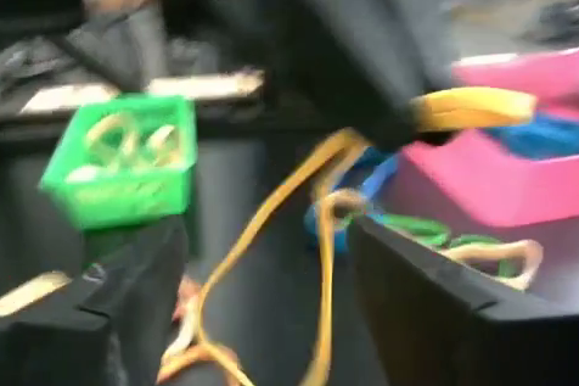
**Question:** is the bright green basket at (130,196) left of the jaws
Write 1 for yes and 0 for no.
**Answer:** 1

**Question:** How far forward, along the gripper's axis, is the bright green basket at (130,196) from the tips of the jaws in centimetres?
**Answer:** About 19.4 cm, forward only.

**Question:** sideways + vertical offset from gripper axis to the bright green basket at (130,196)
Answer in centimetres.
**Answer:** Go 9.5 cm to the left and 7.8 cm down.

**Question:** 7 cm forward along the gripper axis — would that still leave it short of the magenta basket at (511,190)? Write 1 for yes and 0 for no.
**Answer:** 1

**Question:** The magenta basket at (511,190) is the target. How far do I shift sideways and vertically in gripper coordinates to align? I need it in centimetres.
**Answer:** To center the magenta basket at (511,190) on the tool axis, the gripper moves 18.9 cm to the right and 6.0 cm down.

